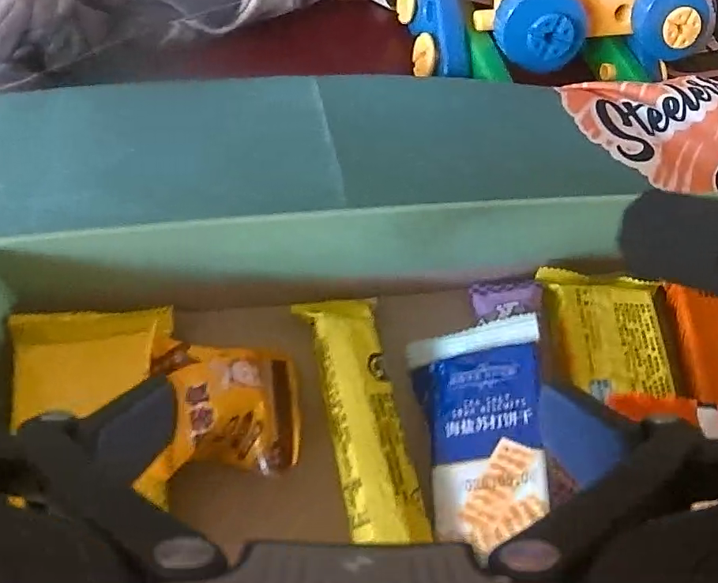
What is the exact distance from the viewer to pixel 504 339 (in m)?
0.223

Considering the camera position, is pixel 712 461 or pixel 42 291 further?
pixel 42 291

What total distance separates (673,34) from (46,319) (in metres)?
0.455

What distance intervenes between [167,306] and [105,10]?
0.263m

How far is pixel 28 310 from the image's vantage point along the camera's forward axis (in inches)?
8.52

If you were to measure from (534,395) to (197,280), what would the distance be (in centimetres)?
13.5

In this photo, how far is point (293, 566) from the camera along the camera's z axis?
0.060m

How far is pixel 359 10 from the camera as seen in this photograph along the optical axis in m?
0.455

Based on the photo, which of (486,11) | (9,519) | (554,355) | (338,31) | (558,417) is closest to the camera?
(9,519)

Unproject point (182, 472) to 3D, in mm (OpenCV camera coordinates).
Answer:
(-65, 68, 206)

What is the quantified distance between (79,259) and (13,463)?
13.9cm

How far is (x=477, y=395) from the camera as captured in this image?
213mm

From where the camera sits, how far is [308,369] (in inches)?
9.21

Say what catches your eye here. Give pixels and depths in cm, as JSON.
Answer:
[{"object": "long yellow bar", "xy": [365, 428], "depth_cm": 20.3}, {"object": "yellow pack", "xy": [610, 343], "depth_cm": 23.6}, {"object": "green box", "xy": [269, 238], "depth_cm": 21.4}]

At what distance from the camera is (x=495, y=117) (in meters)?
0.334

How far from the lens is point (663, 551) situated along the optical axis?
58mm

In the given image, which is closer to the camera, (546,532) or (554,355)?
(546,532)

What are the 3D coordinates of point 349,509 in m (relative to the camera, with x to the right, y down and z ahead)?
(-0.003, 0.076, 0.195)
